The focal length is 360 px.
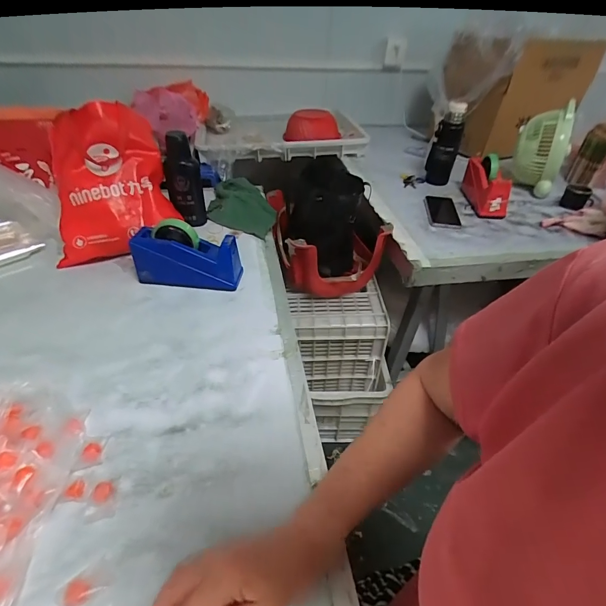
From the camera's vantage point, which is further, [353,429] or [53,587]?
[353,429]

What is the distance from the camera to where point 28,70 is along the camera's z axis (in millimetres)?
1143

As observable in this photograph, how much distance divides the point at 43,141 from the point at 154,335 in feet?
2.06

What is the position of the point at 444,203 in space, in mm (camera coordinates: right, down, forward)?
(407, -287, 1037)

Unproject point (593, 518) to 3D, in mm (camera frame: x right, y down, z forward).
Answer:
(136, 101, 168)

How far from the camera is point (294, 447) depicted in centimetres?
47.7

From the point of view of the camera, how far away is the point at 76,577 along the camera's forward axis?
359 mm

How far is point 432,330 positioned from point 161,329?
31.35 inches

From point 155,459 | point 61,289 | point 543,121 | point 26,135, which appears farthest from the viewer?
point 543,121

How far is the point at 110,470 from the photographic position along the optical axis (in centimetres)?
45.0

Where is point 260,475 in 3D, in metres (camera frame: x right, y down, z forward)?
(-0.053, 0.213, 0.443)

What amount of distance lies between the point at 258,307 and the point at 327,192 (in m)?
0.33

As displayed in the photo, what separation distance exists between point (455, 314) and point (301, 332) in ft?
1.69

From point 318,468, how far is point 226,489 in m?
0.12

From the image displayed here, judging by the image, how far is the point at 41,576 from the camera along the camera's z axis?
0.36 m

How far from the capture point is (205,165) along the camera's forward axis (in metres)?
1.23

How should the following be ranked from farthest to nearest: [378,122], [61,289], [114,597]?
[378,122] > [61,289] > [114,597]

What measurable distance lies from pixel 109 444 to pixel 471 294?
985 millimetres

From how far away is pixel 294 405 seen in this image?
52.4cm

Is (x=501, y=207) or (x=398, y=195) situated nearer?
(x=501, y=207)

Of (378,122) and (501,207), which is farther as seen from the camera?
(378,122)

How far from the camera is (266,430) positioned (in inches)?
19.30

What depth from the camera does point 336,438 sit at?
1.15 m
